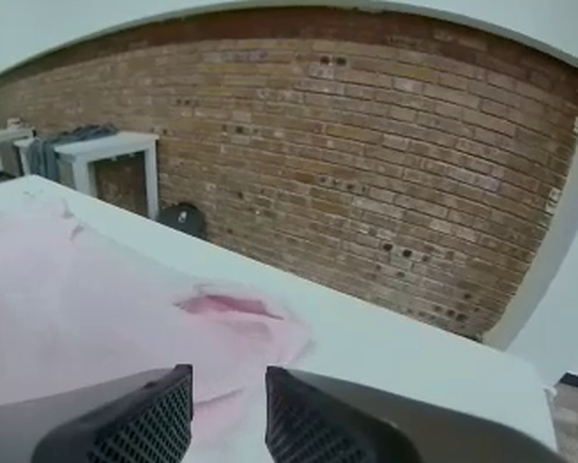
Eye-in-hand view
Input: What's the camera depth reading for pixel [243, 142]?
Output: ~135.3 cm
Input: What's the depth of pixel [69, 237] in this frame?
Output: ~35.4 cm
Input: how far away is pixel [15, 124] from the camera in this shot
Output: ~186.5 cm
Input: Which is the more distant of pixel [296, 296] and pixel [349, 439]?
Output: Pixel [296, 296]
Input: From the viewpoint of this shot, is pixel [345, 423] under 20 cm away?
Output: Yes
